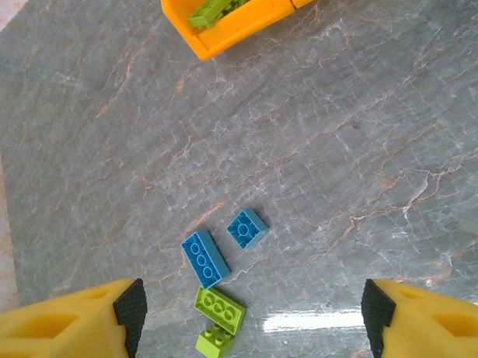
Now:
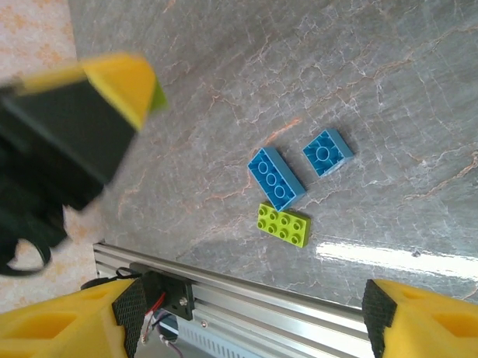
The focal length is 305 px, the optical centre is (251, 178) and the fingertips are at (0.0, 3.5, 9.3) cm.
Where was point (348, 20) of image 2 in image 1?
[250, 125]
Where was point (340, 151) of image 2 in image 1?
[256, 226]
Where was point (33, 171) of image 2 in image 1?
out of view
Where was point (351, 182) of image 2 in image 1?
[270, 250]
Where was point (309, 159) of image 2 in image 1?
[233, 235]
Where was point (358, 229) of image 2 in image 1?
[281, 291]
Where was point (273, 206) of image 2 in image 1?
[202, 285]
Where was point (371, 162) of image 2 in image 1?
[283, 232]
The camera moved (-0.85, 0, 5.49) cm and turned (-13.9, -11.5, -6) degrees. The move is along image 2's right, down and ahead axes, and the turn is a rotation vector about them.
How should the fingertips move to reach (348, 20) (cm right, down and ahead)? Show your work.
Match in image 1: (250, 125)
Lens distortion: small, but the shift is too small to rely on once the turn is undone
Depth by eye ≈ 26.5 cm
Right of the camera ≈ 8.5 cm
Down from the camera ≈ -13.9 cm
From the fingertips = (right, down, depth) - fingertips = (8.5, -13.9, 26.5) - (0.0, 3.5, 9.3) = (8.5, -17.4, 17.2) cm
Between the fingers? no
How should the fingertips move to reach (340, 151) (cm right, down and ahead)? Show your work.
Match in image 1: (256, 226)
Lens distortion: small
With the camera's turn undone = (256, 226) rotated by (13.9, 11.5, 6) degrees = (317, 155)
Disparity in x = 317 - 340 = -23 px
Pixels from centre = 317 - 251 = 66 px
Depth = (focal length * move right - pixels from centre * move ahead) / disparity = (305 * (-0.85) - 66 * 5.49) / (-23) = (-259.25 - 362.34) / (-23) = -621.59 / (-23) = 27.0 cm
Right of the camera = (x - centre x) * depth / focal length = (340 - 251) * 27.0 / 305 = 7.9 cm
Down from the camera = (y - centre y) * depth / focal length = (151 - 178) * 27.0 / 305 = -2.4 cm
From the fingertips = (right, down, depth) - fingertips = (7.9, -2.4, 27.0) - (0.0, 3.5, 9.3) = (7.9, -5.9, 17.7) cm
Between the fingers? no
